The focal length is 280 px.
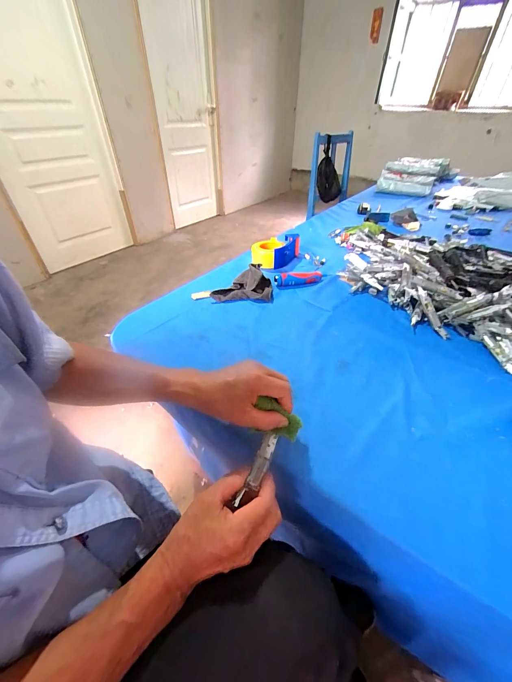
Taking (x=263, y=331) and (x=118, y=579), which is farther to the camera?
(x=263, y=331)

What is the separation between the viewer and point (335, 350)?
0.54 meters

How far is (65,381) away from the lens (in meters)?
0.35

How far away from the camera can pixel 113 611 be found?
25.7cm

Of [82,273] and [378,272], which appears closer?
[378,272]

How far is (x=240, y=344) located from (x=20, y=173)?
206.7 centimetres

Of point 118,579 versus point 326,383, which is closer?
point 118,579

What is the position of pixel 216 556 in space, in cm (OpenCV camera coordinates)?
(-4.0, 21.9, 28.3)

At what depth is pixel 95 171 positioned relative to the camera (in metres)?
2.10

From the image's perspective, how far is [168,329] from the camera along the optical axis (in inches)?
23.08

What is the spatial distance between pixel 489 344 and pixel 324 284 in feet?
1.20

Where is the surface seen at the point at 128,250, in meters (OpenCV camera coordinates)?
(-1.088, -0.776, 2.373)

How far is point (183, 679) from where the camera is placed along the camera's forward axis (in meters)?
0.24

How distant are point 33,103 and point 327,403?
252.4 cm

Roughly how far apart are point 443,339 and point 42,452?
2.200 ft

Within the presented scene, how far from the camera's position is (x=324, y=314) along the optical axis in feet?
2.06

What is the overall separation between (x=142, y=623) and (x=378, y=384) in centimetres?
42.4

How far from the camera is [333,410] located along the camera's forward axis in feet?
1.45

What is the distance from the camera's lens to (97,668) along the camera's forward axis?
0.23m

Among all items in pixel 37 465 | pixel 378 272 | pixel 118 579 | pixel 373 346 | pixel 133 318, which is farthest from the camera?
pixel 378 272

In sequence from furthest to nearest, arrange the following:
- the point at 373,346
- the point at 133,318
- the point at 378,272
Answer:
the point at 378,272 → the point at 133,318 → the point at 373,346

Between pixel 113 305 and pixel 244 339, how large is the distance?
1.50m

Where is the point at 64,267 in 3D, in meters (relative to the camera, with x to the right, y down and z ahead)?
(-1.400, -0.537, 2.034)
